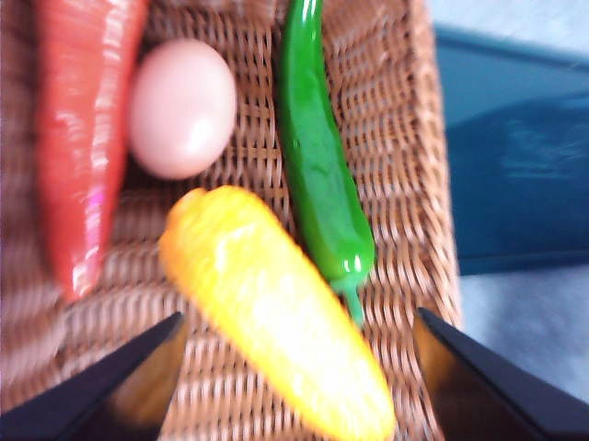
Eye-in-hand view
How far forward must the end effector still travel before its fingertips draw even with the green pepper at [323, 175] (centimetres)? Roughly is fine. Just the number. 8
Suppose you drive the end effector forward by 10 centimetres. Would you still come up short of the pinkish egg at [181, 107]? nope
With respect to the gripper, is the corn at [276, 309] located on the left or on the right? left
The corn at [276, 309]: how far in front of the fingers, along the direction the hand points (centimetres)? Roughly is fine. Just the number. 3
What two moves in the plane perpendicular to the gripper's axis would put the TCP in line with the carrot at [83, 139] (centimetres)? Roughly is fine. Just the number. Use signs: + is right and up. [-8, 5]
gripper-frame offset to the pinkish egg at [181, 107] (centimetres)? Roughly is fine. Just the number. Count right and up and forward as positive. [-5, 6, 6]
